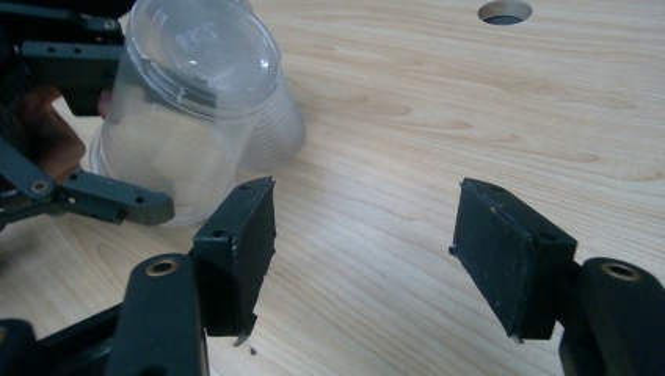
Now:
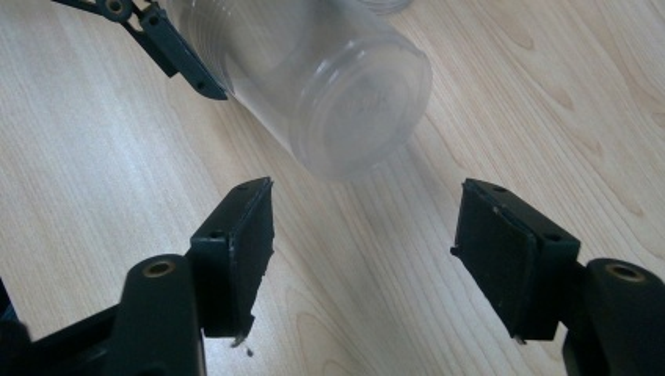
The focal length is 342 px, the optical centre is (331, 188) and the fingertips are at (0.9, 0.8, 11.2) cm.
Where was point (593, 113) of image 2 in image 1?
[489, 118]
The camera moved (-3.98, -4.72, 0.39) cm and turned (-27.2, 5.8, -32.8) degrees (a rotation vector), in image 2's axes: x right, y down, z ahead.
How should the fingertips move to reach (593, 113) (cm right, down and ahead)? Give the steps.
Match in image 1: (489, 118)
Lens distortion: small
Without the rotation = (489, 118) rotated by (27.2, -5.8, 32.8) degrees = (533, 45)
Disparity in y = 45 − 113 = -68 px
Pixels from centre = 45 − 188 = -143 px
Depth = (focal length × move down − pixels from centre × move ahead) ÷ disparity = (342 × (-4.72) − (-143) × 0.39) ÷ (-68) = (-1614.24 − (-55.77)) ÷ (-68) = -1558.47 ÷ (-68) = 22.9 cm
Right of the camera ≈ 17.8 cm
Down from the camera ≈ -5.1 cm
Offset = (right, down, depth) − fingertips = (17.8, -5.1, 22.9) − (0.9, 0.8, 11.2) = (16.9, -5.9, 11.7) cm
If I closed now, would that point be between the fingertips? no
